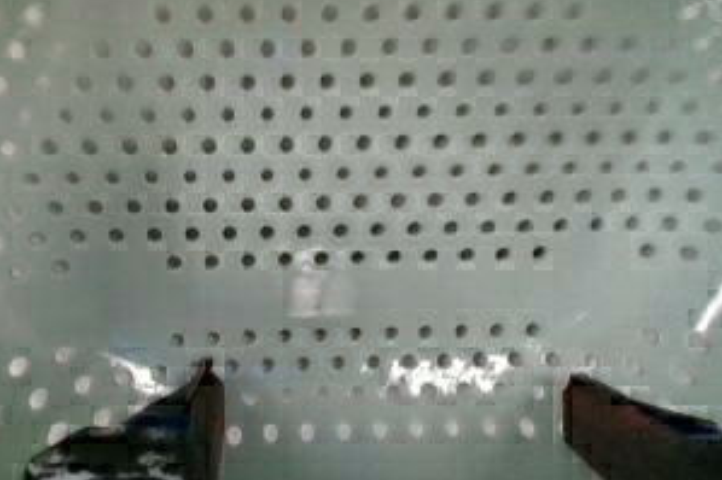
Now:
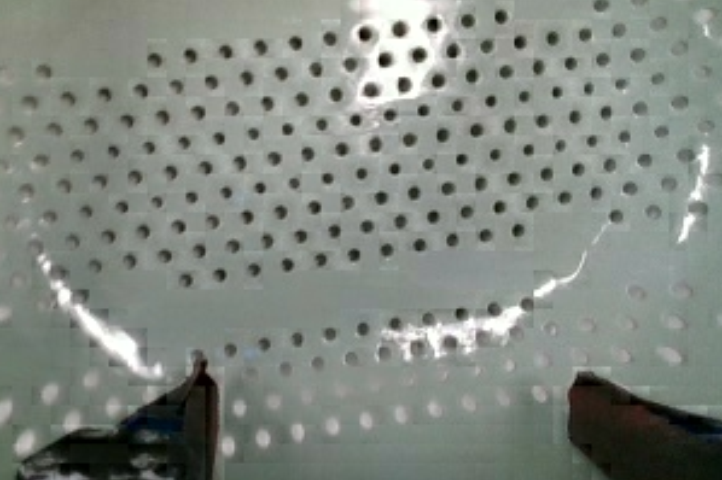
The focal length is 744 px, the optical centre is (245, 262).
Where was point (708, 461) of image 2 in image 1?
on the gripper
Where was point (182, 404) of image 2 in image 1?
on the gripper
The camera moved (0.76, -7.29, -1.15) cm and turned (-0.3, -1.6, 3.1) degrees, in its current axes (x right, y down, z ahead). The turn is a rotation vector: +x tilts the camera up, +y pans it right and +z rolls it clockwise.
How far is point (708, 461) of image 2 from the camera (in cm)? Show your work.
Match in image 1: it moves with the camera, so can't triangulate
Depth by eye: about 12.3 cm
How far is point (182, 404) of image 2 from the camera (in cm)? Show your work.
Match in image 1: it moves with the camera, so can't triangulate
Depth by eye: about 13.7 cm
